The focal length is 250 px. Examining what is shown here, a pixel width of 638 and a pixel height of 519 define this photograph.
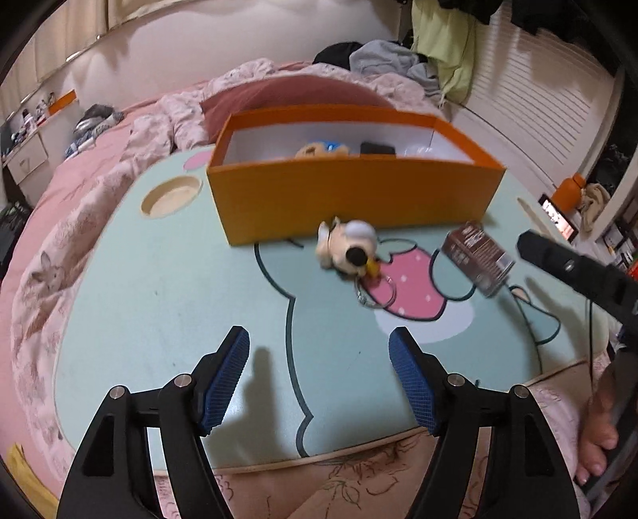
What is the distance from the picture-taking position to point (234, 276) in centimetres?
16.0

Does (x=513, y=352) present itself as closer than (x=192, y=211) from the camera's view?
Yes

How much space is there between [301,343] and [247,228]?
0.09 meters

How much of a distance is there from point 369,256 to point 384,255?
0.125 ft

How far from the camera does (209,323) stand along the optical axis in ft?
0.45

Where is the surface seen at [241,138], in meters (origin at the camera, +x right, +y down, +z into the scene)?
(-0.079, -0.134, 0.222)

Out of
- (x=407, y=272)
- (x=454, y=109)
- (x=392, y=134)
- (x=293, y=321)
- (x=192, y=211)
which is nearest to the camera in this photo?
(x=293, y=321)

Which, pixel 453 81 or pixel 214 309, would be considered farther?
pixel 453 81

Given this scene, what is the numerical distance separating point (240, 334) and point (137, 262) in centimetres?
13.7

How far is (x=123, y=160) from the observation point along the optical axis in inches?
15.57

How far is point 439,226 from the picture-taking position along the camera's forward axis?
0.20 metres

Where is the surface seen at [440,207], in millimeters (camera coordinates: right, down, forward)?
(102, -50, 181)

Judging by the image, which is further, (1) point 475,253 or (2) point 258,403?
(1) point 475,253

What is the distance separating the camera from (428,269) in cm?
16.9

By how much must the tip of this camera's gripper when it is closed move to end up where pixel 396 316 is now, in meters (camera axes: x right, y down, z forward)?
(0.050, -0.004, 0.014)

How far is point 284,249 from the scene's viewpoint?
0.18 meters

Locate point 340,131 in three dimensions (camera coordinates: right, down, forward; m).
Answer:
(0.025, -0.147, 0.237)

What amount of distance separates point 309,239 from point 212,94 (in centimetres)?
71.1

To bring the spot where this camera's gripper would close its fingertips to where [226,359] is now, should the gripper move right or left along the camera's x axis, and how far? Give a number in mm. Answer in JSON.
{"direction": "left", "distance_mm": 34}

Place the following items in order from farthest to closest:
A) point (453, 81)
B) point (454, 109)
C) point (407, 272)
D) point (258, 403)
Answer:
1. point (454, 109)
2. point (453, 81)
3. point (407, 272)
4. point (258, 403)

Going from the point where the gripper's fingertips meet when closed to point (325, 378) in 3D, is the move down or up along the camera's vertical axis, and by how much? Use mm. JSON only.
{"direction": "down", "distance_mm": 24}

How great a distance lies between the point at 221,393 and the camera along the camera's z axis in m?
0.07

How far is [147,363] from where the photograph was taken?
117 mm

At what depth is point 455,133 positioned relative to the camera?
211mm

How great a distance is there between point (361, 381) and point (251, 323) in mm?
72

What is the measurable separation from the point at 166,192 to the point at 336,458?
29.7 centimetres

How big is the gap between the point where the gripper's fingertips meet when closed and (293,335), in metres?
0.01
